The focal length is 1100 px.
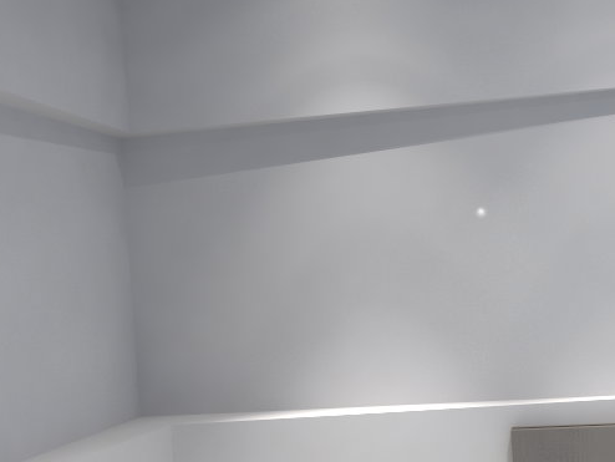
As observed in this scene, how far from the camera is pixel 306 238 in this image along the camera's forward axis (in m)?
4.21

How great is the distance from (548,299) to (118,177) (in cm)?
171

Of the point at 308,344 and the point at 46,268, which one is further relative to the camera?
the point at 308,344

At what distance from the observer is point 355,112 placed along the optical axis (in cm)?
411

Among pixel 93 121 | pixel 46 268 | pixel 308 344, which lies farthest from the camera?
pixel 308 344

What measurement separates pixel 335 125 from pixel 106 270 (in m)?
1.02

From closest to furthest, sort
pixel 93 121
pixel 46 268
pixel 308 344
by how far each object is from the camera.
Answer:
pixel 46 268 < pixel 93 121 < pixel 308 344

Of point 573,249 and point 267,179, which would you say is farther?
point 267,179

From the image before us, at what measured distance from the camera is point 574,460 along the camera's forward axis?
3.75 meters

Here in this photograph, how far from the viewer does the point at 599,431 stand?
375 cm

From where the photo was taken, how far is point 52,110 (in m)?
3.62

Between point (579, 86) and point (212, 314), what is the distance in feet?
5.31

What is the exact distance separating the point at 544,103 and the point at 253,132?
3.62 feet

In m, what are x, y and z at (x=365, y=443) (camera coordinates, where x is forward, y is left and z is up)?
(3.94, -0.21, -0.77)

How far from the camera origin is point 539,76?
157 inches

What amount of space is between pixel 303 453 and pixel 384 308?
2.05ft

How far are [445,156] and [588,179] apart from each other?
527 mm

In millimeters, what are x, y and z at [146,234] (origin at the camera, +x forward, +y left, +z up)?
(4352, 632, -16)

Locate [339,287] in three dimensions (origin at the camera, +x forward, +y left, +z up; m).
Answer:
(4.18, -0.12, -0.21)

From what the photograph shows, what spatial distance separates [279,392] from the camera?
422 cm

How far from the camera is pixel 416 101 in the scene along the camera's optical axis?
4.05 meters

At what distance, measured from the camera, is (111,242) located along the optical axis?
420 cm

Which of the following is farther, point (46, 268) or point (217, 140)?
point (217, 140)
